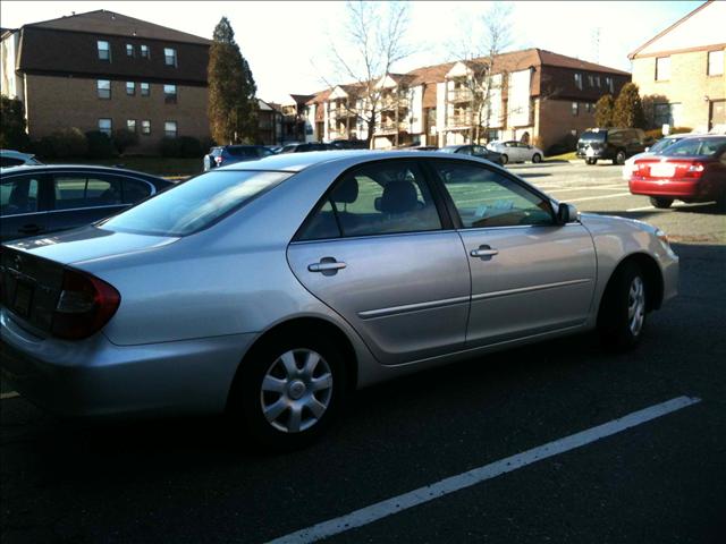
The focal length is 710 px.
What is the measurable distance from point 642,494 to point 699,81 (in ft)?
49.9

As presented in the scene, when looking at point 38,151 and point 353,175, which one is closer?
point 353,175

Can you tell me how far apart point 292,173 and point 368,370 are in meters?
1.17

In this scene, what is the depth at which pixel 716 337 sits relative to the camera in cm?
571

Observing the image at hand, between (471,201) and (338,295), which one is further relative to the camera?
(471,201)

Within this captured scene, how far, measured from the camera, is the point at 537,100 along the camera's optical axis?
56844 millimetres

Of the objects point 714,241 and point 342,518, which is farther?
point 714,241

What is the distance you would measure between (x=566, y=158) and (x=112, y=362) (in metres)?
46.5

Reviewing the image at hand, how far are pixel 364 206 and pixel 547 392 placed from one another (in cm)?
169

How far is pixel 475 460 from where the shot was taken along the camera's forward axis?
3576 mm

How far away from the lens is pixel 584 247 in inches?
193

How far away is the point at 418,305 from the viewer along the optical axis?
13.2ft

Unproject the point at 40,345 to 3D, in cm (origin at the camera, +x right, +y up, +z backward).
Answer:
(-152, -34, -335)

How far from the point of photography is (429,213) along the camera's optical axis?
428 centimetres

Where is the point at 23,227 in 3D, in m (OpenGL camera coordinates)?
(-3.35, 0.44, -7.02)

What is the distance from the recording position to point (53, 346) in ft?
10.7

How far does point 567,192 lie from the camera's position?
19391 mm

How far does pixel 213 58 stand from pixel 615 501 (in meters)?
55.1

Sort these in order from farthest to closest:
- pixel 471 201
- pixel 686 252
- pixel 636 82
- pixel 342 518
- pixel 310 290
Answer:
pixel 636 82, pixel 686 252, pixel 471 201, pixel 310 290, pixel 342 518

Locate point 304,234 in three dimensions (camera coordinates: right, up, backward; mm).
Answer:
(-308, 200, -3746)

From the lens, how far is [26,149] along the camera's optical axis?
4228 centimetres

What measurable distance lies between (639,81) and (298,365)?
41.5m

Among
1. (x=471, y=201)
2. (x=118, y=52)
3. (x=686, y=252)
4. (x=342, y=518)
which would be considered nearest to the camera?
(x=342, y=518)
